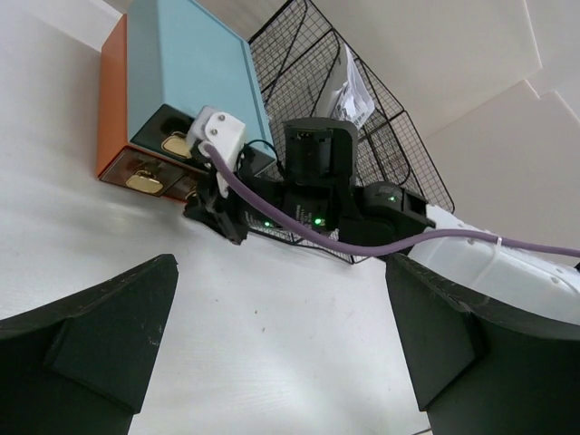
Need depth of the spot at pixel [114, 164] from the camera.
Roughly 0.390 m from the viewpoint.

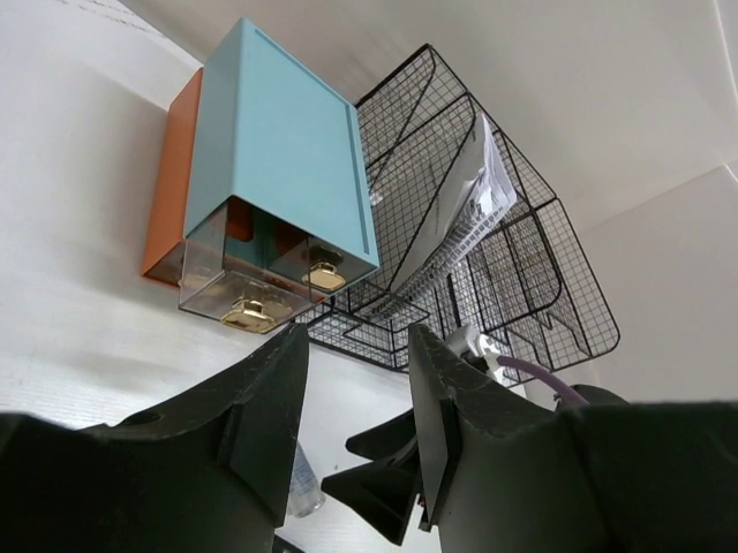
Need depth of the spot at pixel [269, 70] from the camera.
Roughly 0.429 m from the viewpoint.

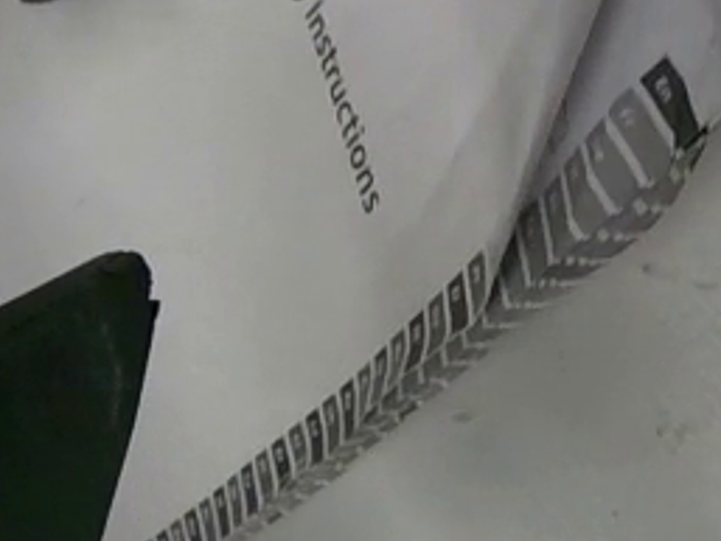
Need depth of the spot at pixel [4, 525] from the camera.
Roughly 0.116 m from the viewpoint.

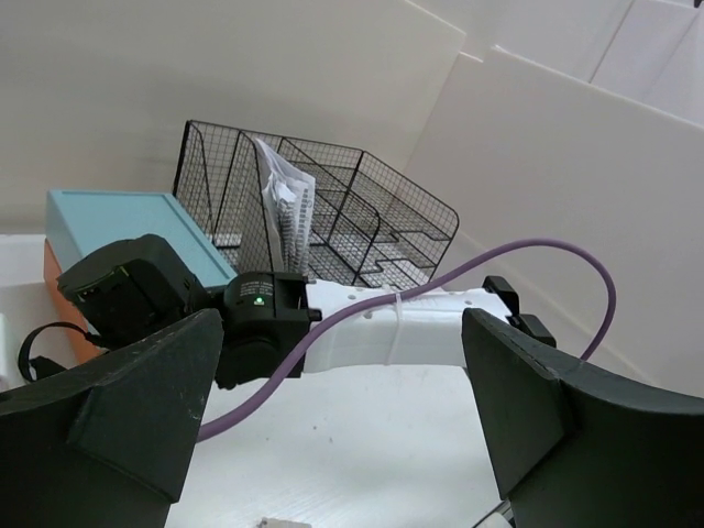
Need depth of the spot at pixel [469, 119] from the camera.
Roughly 1.027 m from the viewpoint.

